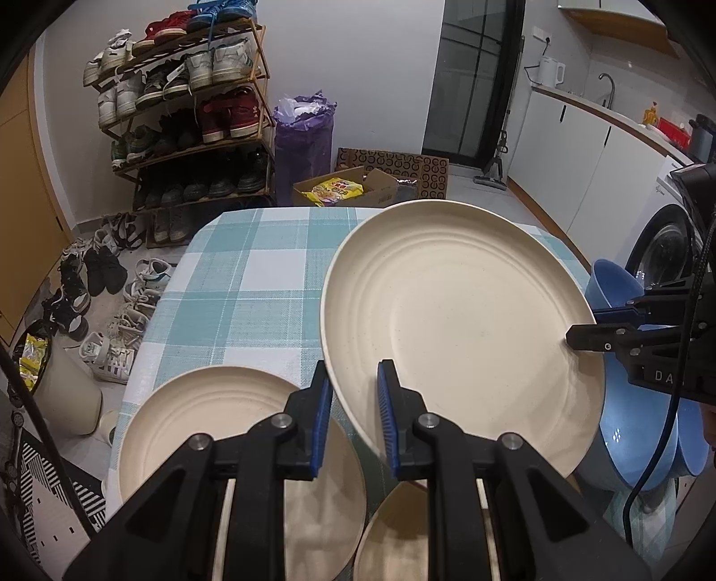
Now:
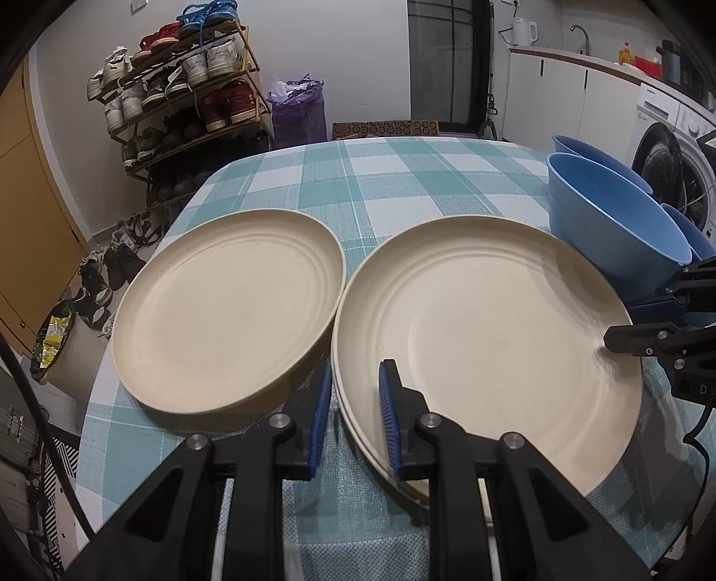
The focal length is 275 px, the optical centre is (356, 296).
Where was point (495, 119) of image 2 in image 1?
[503, 157]
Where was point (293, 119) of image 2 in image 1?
[298, 145]
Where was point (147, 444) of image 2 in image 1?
out of view
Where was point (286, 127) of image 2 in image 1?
[289, 152]
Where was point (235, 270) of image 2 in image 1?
hidden
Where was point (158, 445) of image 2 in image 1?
out of view
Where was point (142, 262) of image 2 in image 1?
[123, 270]
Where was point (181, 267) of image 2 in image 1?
[173, 420]
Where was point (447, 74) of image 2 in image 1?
[463, 104]
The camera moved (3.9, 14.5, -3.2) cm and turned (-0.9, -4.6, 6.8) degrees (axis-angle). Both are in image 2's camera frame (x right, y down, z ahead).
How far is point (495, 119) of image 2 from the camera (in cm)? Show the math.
In image 1: (503, 157)
Lens distortion: too large to triangulate
Depth by eye ≈ 154.9 cm
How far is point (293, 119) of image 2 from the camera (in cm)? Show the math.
In image 1: (298, 145)
Lens distortion: too large to triangulate
Depth by eye ≈ 76.6 cm
